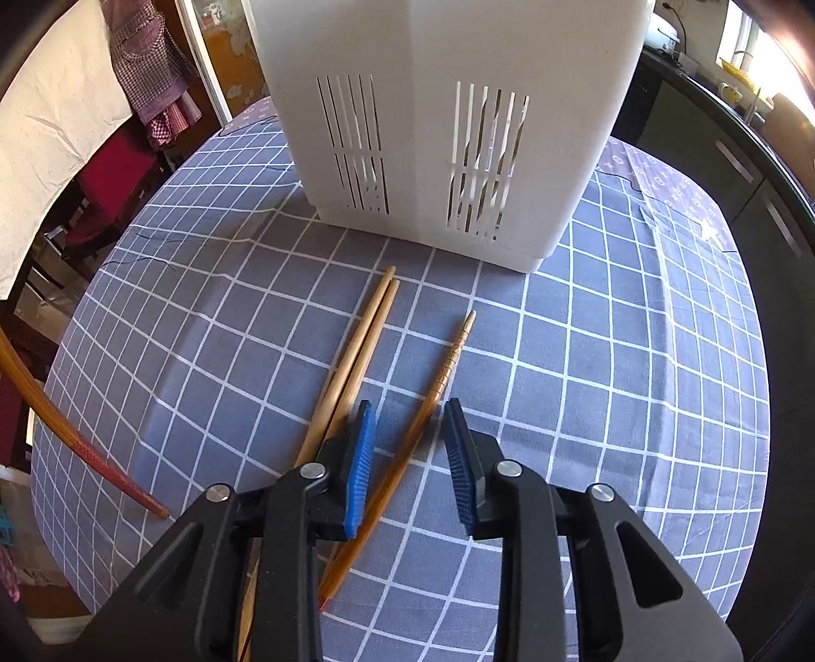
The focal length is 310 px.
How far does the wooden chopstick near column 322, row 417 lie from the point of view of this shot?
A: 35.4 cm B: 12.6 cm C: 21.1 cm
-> B
